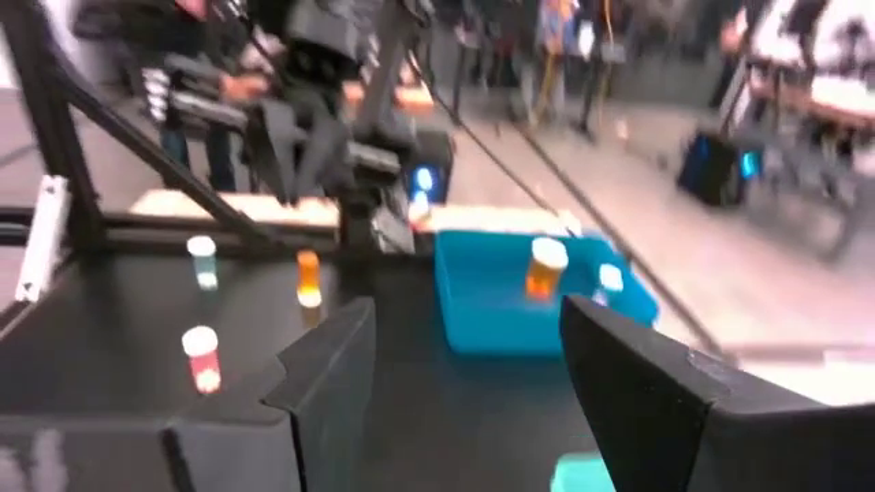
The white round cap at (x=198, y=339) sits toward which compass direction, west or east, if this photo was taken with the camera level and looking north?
West.

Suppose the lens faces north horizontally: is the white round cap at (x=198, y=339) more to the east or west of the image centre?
West.

